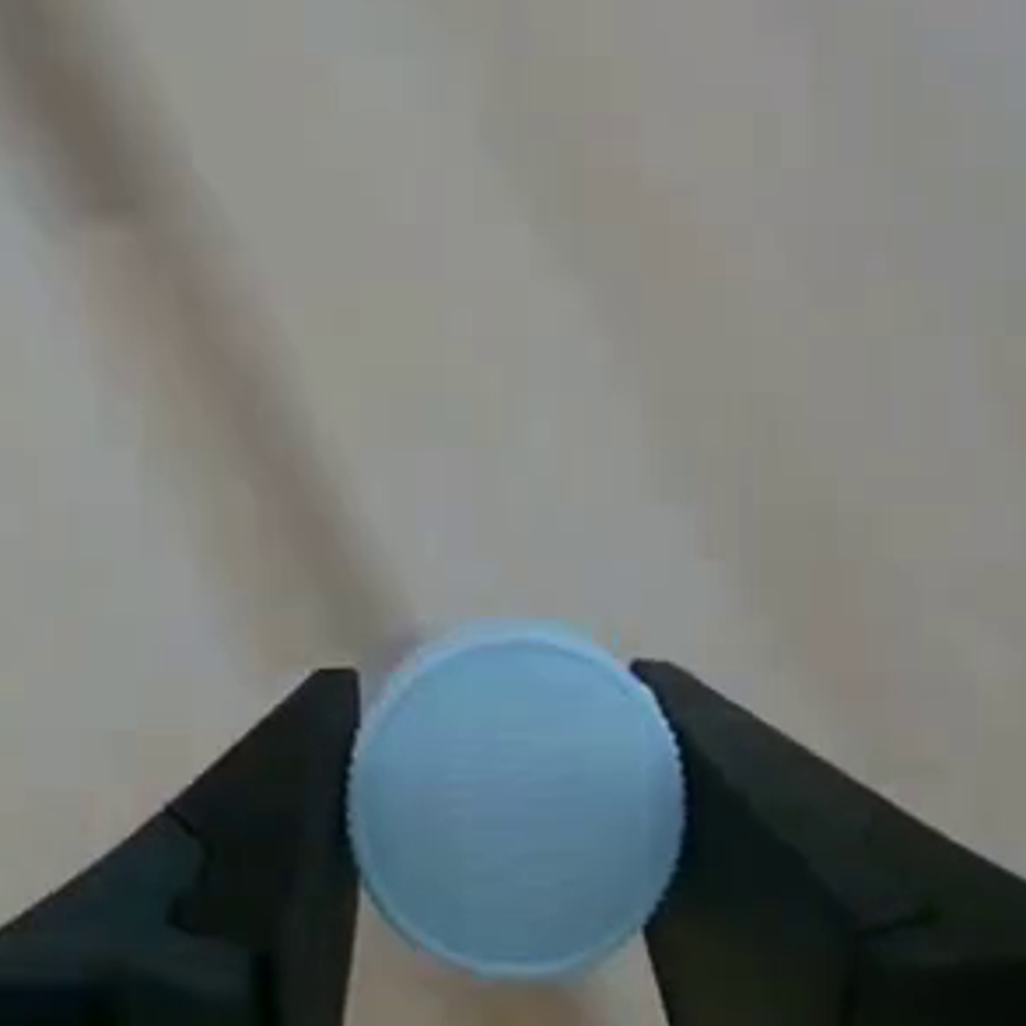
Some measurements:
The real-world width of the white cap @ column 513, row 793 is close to 25 mm.
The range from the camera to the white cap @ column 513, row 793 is 83 mm.
